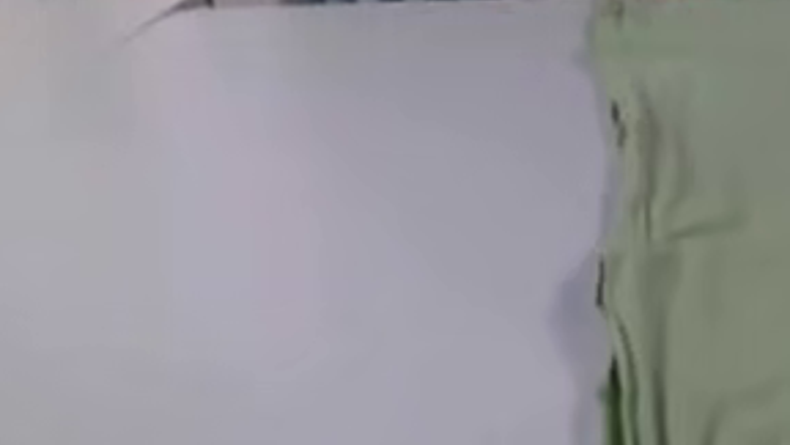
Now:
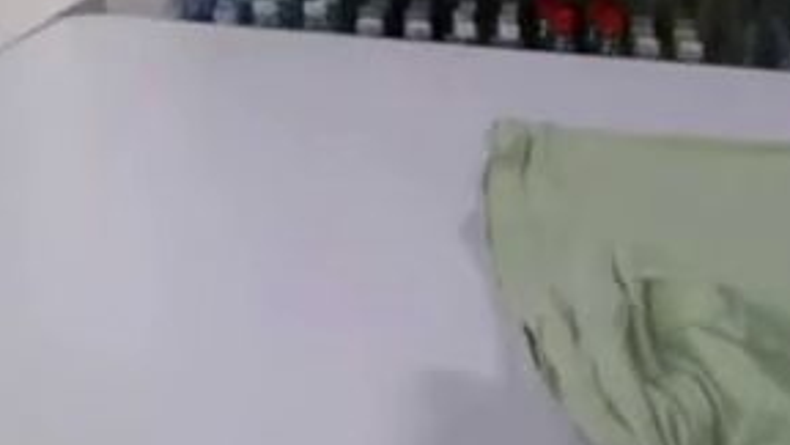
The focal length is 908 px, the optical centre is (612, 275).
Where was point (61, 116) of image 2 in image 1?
[161, 97]
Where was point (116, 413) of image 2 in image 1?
[195, 335]
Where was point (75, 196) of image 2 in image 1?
[169, 162]
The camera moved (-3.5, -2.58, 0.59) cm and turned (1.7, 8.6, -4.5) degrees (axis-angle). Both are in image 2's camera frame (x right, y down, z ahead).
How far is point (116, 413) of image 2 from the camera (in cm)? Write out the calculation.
In image 1: (195, 335)
Lens distortion: small
With the camera's turn undone = (195, 335) rotated by (-1.7, -8.6, 4.5) degrees = (10, 327)
Disparity in x = 10 − 116 = -106 px
Pixels from centre = 10 − 612 = -602 px
Depth = (focal length × move right − pixels from centre × move ahead) ÷ disparity = (908 × (-3.5) − (-602) × 0.59) ÷ (-106) = (-3178 − (-355.18)) ÷ (-106) = -2822.82 ÷ (-106) = 26.6 cm
